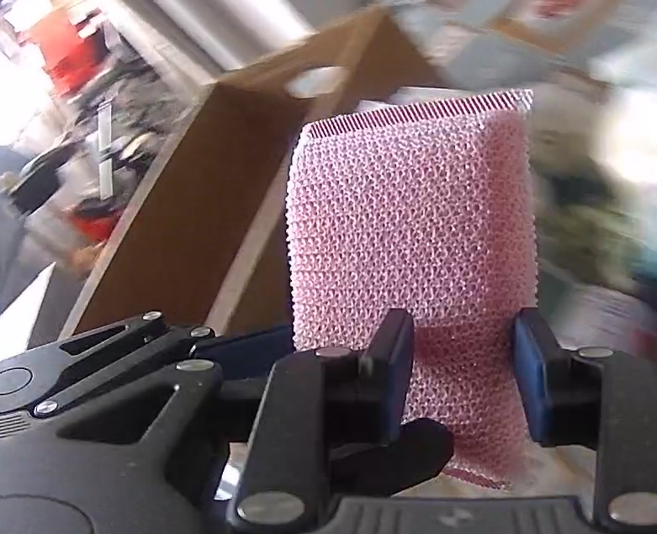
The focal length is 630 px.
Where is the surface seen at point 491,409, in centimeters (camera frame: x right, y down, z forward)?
(3.7, 3.4, 14.4)

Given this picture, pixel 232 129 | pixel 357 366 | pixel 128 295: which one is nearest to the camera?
pixel 357 366

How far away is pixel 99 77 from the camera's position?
84.19 inches

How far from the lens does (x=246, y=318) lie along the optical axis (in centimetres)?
43.1

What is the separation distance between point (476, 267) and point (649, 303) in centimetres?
20.4

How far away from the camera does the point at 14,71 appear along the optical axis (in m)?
2.591

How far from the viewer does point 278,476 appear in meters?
0.068

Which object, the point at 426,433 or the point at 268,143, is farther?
the point at 268,143

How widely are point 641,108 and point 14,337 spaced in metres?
1.632

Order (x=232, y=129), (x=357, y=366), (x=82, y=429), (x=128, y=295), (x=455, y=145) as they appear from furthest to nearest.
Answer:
(x=232, y=129), (x=128, y=295), (x=455, y=145), (x=357, y=366), (x=82, y=429)

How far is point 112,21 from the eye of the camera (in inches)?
76.49

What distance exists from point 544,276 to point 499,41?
349 millimetres

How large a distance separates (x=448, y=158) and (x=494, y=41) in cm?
52.4

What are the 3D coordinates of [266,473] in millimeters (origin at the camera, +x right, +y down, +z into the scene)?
(-8, 23, 69)

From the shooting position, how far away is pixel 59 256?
2.624m

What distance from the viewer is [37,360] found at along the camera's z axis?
22.0 cm

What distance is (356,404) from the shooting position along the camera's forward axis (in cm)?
9.6

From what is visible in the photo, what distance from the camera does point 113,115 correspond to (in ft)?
6.871

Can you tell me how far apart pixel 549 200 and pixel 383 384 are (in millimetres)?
286

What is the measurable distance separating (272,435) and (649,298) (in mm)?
281

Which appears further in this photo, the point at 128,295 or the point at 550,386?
the point at 128,295

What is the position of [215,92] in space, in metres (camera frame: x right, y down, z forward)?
(-0.144, -0.211, 0.754)

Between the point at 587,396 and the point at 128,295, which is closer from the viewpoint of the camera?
the point at 587,396
